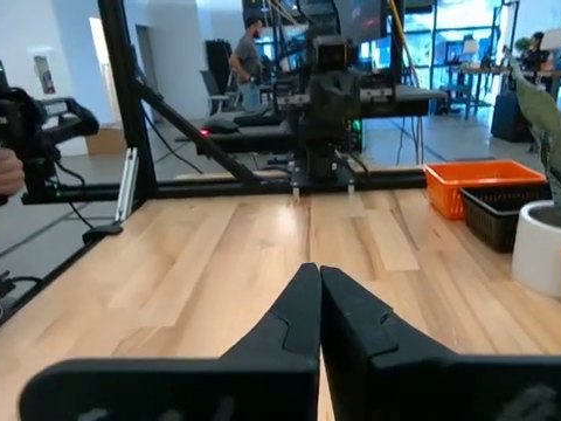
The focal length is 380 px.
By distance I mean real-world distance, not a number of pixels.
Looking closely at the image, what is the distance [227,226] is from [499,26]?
4.691 metres

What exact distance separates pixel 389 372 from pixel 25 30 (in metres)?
5.097

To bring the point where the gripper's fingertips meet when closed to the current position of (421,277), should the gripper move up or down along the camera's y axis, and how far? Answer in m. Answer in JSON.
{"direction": "down", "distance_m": 0.059}

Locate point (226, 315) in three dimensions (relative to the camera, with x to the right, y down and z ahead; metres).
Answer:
(-0.056, 0.108, 0.394)

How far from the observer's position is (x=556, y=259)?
14.69 inches

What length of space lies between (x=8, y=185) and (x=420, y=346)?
0.593 metres

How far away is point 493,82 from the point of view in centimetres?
421.4

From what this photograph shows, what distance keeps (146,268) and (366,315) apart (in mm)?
475

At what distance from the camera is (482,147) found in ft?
11.073

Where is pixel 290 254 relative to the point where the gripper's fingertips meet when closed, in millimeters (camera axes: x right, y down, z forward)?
(2, 40, 404)

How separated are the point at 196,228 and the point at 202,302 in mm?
216

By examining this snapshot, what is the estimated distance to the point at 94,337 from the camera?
14.65 inches

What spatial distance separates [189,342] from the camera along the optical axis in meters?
0.357

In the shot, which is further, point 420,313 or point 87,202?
point 87,202

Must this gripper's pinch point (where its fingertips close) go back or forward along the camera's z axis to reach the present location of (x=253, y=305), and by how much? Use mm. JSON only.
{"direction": "forward", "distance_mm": 298}

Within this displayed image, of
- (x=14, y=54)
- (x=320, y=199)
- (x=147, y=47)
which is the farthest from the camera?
(x=147, y=47)

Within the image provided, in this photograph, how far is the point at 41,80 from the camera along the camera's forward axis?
4145 mm

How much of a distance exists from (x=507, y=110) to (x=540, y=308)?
4.111m

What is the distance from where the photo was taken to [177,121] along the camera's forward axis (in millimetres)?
733

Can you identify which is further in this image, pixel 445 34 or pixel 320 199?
pixel 445 34

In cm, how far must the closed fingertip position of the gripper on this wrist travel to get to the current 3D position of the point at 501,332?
31.4

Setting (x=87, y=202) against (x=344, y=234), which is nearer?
(x=344, y=234)

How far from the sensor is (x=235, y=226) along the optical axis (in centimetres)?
61.8

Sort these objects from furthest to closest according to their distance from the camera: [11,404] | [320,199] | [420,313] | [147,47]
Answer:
[147,47] > [320,199] > [420,313] > [11,404]

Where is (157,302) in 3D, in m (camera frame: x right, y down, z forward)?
(-0.137, 0.102, 0.424)

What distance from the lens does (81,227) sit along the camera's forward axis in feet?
2.195

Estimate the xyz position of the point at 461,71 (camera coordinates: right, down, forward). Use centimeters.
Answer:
(201.4, -154.3, 419.7)
